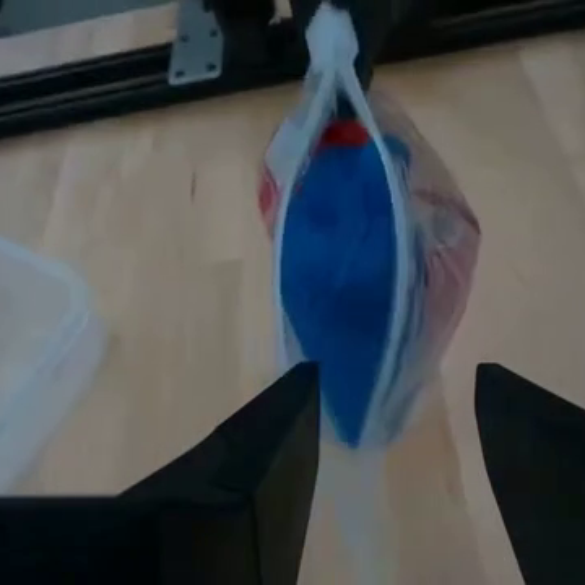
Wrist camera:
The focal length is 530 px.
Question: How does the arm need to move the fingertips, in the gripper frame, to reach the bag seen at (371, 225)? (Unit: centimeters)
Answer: left by 0.5 cm; up by 2.6 cm; forward by 4.0 cm

